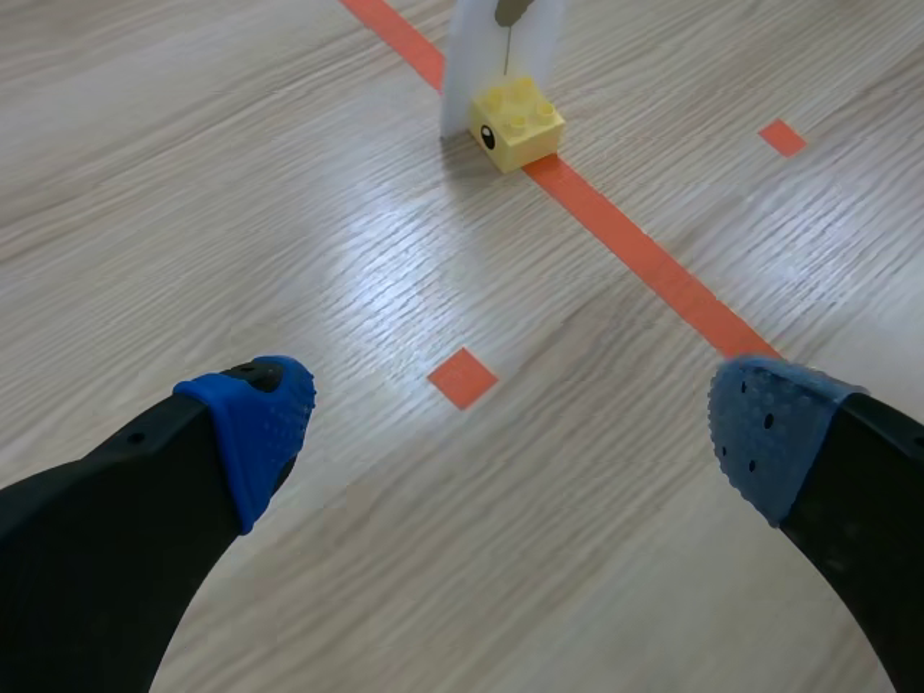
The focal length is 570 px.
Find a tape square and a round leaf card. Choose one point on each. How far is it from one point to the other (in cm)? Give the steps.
Tape square: pixel (462, 378), depth: about 22.7 cm
Round leaf card: pixel (484, 65), depth: about 24.2 cm
Offset across the image: about 13.4 cm
Depth offset = 24.2 - 22.7 = 1.5 cm
Straight-line distance = sqrt(offset across the image^2 + depth offset^2) = sqrt(13.4^2 + 1.5^2) = 13.5 cm
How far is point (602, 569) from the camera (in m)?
0.20
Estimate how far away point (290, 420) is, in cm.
10.6
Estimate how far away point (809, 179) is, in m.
0.28
